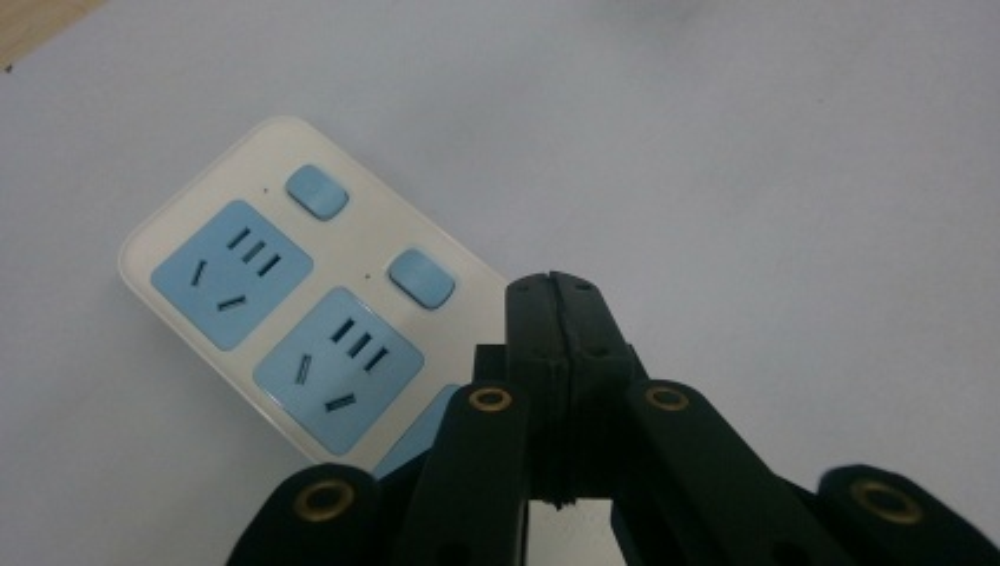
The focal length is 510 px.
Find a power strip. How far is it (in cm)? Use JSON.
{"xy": [324, 295], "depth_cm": 14.4}
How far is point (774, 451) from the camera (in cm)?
16.5
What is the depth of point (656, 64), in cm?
20.9
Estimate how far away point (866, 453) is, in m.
0.17
